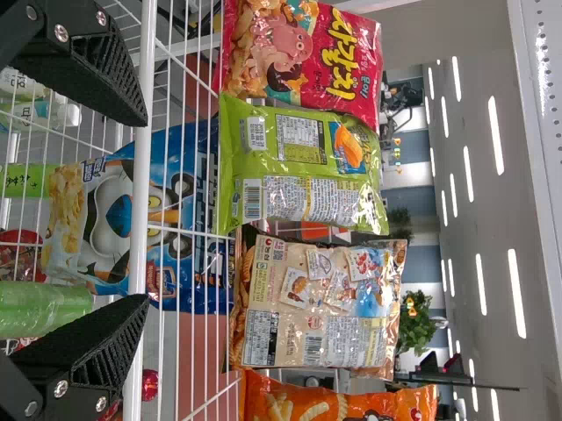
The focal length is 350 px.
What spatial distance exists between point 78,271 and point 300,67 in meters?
0.392

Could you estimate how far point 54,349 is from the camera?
9.1 cm

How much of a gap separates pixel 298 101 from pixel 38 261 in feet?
1.434

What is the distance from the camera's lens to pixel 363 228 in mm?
449

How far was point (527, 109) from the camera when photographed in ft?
1.371

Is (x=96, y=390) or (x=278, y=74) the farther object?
(x=278, y=74)

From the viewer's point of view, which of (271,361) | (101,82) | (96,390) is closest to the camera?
(96,390)

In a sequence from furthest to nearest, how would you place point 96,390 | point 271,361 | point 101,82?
1. point 271,361
2. point 101,82
3. point 96,390

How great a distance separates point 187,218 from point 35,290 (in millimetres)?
204

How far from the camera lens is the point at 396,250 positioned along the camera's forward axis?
43.4 cm

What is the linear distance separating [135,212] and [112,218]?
0.661 ft

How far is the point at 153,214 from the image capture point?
0.459m

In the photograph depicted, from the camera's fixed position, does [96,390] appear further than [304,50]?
No

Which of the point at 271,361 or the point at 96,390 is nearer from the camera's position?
the point at 96,390

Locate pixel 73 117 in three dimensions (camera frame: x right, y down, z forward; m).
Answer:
(-0.389, -0.169, 0.630)

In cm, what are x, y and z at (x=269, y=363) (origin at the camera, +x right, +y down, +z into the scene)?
(-1.8, 17.4, 38.5)

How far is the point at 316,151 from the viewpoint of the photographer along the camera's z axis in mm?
421

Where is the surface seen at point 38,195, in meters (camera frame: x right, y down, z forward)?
(-0.385, -0.021, 0.535)

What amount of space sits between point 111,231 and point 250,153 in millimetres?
213

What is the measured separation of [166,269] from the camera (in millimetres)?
447

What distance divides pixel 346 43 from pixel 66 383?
0.479 meters

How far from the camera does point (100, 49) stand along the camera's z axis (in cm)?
11.5

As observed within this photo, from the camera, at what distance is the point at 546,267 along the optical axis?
0.396 meters
